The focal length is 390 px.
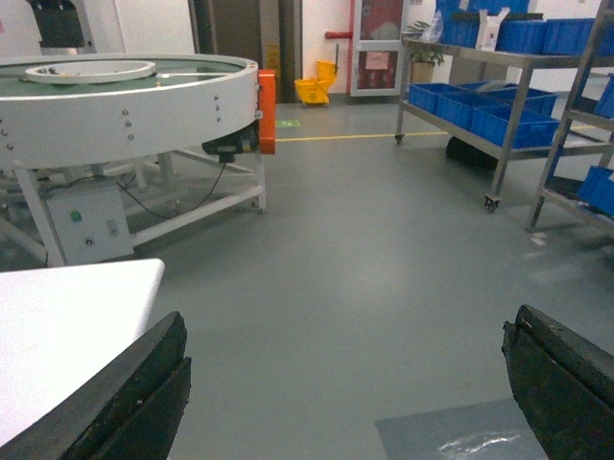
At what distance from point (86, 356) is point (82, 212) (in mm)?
1307

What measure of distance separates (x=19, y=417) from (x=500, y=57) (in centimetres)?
265.3

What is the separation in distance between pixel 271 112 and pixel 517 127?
139.5cm

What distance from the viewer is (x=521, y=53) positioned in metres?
2.44

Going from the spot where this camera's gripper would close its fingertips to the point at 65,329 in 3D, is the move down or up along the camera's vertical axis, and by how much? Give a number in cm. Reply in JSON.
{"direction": "down", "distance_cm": 8.5}

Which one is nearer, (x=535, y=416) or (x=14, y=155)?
(x=535, y=416)

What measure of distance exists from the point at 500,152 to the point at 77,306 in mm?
2384

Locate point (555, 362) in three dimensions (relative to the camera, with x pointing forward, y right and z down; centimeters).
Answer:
(8.3, 5.1, 2.7)

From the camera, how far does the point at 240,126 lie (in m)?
1.86

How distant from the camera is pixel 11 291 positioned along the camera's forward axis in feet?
1.72

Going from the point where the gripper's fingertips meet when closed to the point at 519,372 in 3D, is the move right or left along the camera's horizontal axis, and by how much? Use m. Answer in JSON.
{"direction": "right", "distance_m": 0.043}

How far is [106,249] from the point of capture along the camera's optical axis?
64.70 inches

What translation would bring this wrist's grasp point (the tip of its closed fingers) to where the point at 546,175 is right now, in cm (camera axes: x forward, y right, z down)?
(199.5, 124.1, -36.9)

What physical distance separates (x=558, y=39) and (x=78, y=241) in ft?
8.91

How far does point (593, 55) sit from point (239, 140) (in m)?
1.74

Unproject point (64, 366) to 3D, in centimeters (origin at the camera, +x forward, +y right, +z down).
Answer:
(41.3, -26.9, 13.7)

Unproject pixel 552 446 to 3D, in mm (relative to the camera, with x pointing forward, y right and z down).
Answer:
(86, 52, 46)

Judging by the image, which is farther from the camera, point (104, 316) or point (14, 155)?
point (14, 155)

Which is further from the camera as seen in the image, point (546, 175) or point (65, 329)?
point (546, 175)

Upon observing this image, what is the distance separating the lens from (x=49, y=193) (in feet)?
4.87

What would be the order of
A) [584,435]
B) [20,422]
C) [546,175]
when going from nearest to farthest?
[584,435] → [20,422] → [546,175]

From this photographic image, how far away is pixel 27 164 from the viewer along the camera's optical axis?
1.34 meters

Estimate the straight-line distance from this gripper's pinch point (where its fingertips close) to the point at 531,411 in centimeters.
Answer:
4.8

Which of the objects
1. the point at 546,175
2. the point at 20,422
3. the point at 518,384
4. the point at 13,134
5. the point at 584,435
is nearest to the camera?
the point at 584,435

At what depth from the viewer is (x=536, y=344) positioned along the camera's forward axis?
8.8 centimetres

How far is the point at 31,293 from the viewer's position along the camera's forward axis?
0.52m

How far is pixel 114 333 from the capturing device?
456mm
